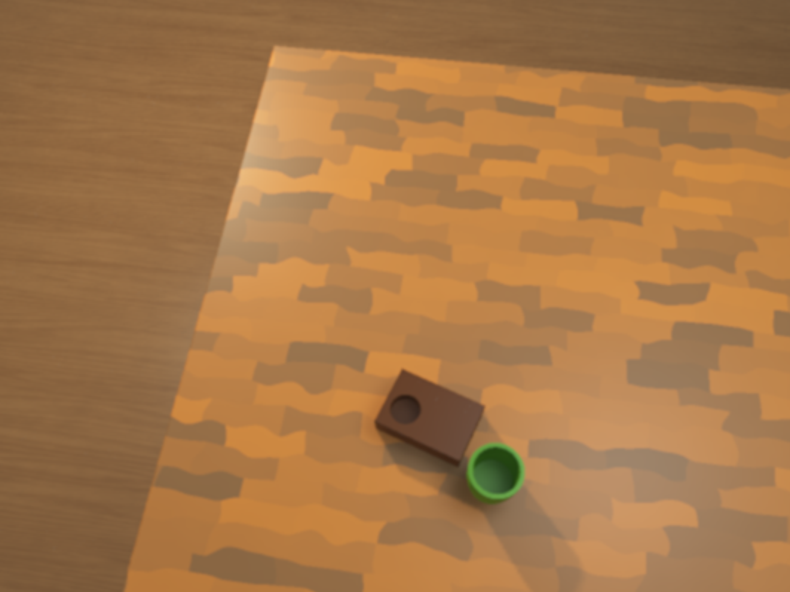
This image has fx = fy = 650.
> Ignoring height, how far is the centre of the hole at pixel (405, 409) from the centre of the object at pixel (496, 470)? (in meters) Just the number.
0.101
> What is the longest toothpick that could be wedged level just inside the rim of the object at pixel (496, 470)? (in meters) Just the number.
0.042
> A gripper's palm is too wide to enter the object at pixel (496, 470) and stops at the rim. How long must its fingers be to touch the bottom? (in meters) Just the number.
0.038
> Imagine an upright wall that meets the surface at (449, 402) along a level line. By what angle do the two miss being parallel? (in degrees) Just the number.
90
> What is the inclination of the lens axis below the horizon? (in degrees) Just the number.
62
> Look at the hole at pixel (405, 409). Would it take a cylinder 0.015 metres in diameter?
yes
